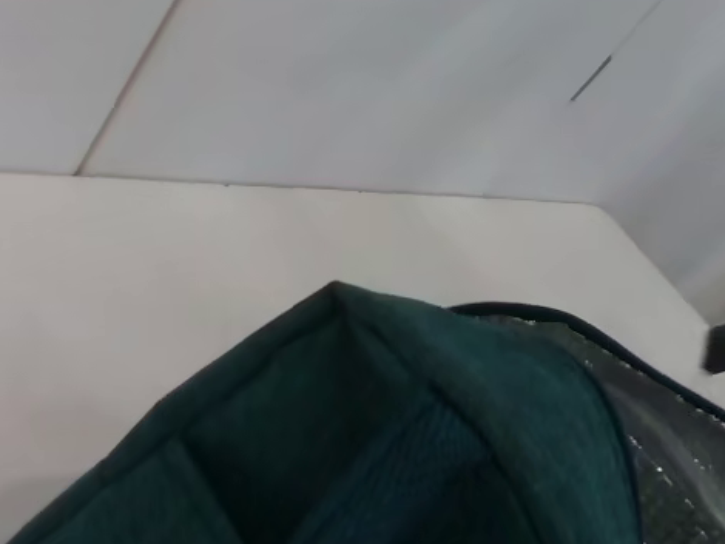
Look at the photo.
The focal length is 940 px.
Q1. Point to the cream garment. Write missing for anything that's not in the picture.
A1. missing

Q2. Tell me the distance from the viewpoint to the point at (611, 11).
A2. 25.2 inches

Q3. whether the pale wall at (361, 42) is farther from the viewer than the point at (465, 241)
True or false? Write missing for anything that's not in the picture.
A3. False

Q4. depth from camera for the point at (142, 97)
A4. 18.2 inches

